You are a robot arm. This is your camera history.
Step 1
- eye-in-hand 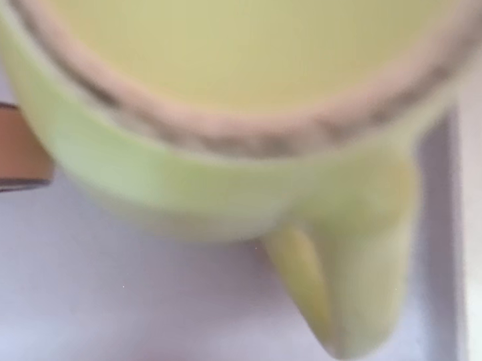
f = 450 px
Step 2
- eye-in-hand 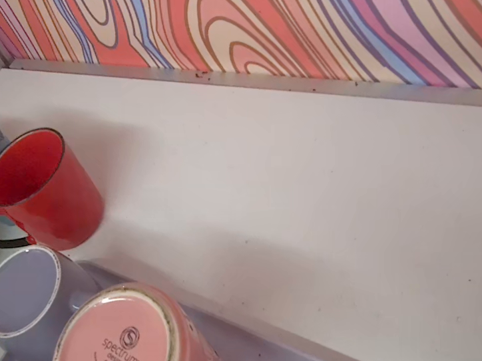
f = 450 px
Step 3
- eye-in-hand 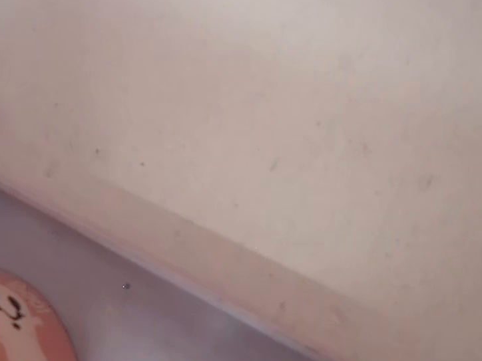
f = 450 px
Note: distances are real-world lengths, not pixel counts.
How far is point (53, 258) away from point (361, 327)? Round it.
about 4 inches
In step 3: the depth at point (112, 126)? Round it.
about 6 inches
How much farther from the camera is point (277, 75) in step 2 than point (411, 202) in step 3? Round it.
16 inches
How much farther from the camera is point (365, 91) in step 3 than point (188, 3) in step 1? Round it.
3 inches
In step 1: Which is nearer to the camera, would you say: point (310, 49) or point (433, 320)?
point (310, 49)
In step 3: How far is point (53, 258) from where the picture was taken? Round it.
about 5 inches
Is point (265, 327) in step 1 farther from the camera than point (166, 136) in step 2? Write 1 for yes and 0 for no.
0
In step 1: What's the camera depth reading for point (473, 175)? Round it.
about 6 inches
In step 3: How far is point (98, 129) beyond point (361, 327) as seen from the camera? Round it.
about 1 inch
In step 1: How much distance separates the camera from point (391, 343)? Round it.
about 6 inches
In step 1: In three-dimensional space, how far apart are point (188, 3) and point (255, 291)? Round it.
about 5 inches
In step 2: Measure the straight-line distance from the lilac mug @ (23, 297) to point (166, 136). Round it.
about 10 inches
